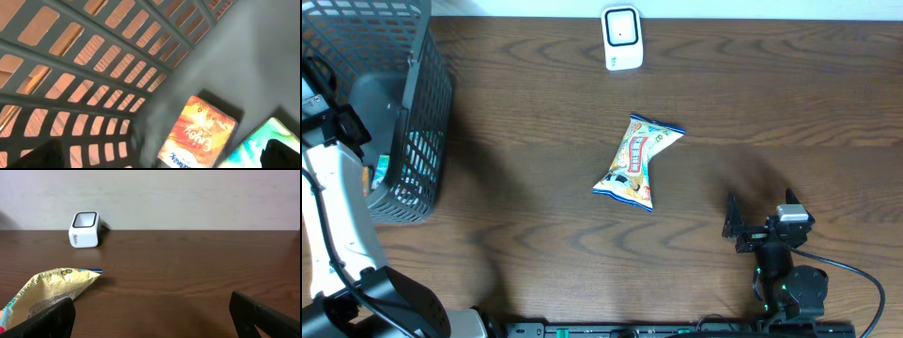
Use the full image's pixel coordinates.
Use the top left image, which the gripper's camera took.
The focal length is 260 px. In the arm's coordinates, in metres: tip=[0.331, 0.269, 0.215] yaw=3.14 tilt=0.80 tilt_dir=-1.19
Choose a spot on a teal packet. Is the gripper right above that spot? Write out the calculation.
Teal packet: at (254, 157)
Spot straight below the gripper: (221, 143)
Error right in the image ~ 0.028 m
Error up in the image ~ -0.012 m
Image right, in the arm's axes = (cos(yaw), sin(yaw)) = (cos(3.14), sin(3.14)) = (-1.000, 0.002)
Image up, in the arm's axes = (-sin(yaw), cos(yaw)) = (-0.002, -1.000)
Move = error right * image right + error up * image up = 0.028 * (-1.000, 0.002) + (-0.012) * (-0.002, -1.000) = (-0.028, 0.012) m
Goal = tip + move = (0.331, 0.269) + (-0.028, 0.012) = (0.303, 0.281) m
Length of the move = sqrt((-0.028)**2 + 0.012**2) = 0.030 m
Lined up (within 0.02 m)? 0.030 >= 0.02, so no
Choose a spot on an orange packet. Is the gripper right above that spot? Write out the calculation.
Orange packet: at (198, 138)
Spot straight below the gripper: (221, 143)
Error right in the image ~ -0.022 m
Error up in the image ~ 0.004 m
Image right, in the arm's axes = (cos(yaw), sin(yaw)) = (cos(3.14), sin(3.14)) = (-1.000, 0.002)
Image up, in the arm's axes = (-sin(yaw), cos(yaw)) = (-0.002, -1.000)
Move = error right * image right + error up * image up = -0.022 * (-1.000, 0.002) + 0.004 * (-0.002, -1.000) = (0.022, -0.004) m
Goal = tip + move = (0.331, 0.269) + (0.022, -0.004) = (0.353, 0.265) m
Length of the move = sqrt(0.022**2 + (-0.004)**2) = 0.022 m
Lined up (within 0.02 m)? 0.022 >= 0.02, so no
